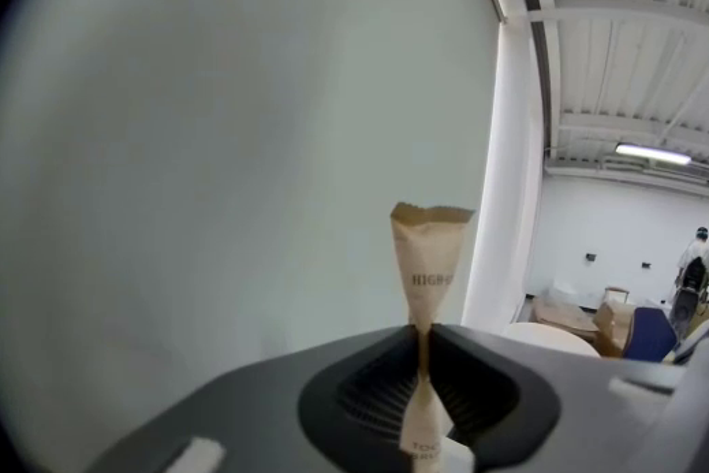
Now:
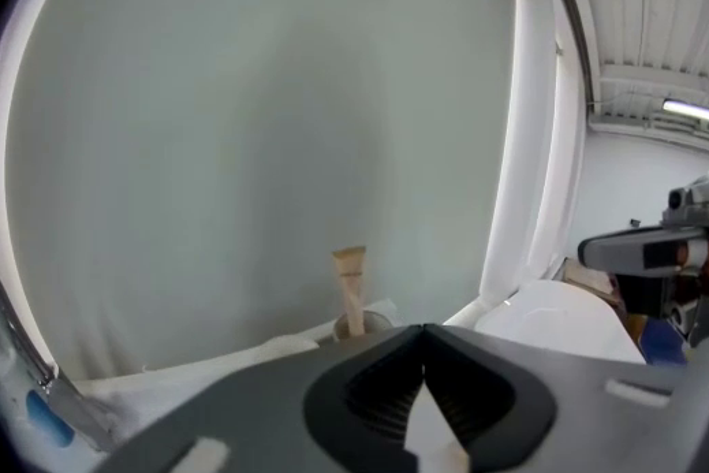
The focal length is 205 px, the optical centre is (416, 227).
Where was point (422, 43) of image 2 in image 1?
[428, 71]
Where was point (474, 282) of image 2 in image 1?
hidden
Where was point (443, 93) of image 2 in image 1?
[441, 130]
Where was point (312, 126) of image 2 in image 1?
[295, 147]
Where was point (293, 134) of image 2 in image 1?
[265, 156]
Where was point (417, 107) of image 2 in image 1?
[417, 142]
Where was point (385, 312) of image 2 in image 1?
hidden
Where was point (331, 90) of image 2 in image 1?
[327, 103]
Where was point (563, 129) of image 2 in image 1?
[528, 172]
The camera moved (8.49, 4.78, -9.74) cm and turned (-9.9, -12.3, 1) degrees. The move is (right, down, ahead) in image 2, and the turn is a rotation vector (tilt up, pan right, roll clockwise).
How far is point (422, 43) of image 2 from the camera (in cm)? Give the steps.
In image 1: (428, 71)
Lens distortion: too large to triangulate
Depth ~ 43.3 cm
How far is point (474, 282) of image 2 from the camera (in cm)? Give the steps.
In image 1: hidden, so can't triangulate
Depth ~ 101.7 cm
